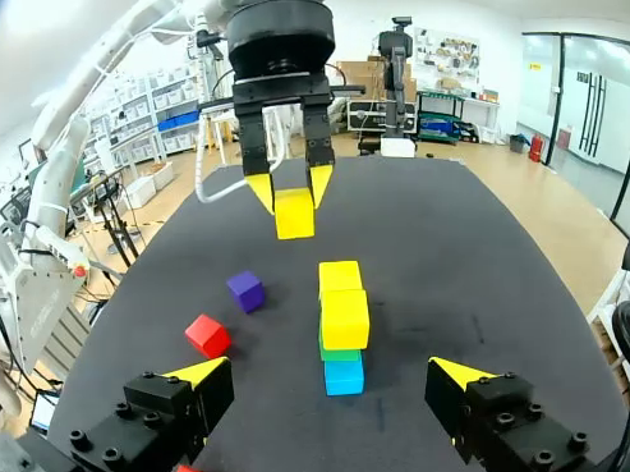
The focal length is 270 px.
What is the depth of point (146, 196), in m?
2.379
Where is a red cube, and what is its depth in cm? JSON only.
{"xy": [207, 334], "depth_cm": 22.8}
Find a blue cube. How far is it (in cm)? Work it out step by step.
Location: (344, 375)
Endpoints: (324, 377), (363, 375)
Span in the image = √((363 - 324)² + (377 - 375)²) = 39 px
Real span ≈ 3.0 cm
Distance from the camera = focal length · real span / span in the image = 270 · 3.0 / 39 = 20.8 cm
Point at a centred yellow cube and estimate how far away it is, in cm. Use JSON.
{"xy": [346, 321], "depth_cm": 16.7}
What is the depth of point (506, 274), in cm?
31.8
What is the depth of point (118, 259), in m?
1.660
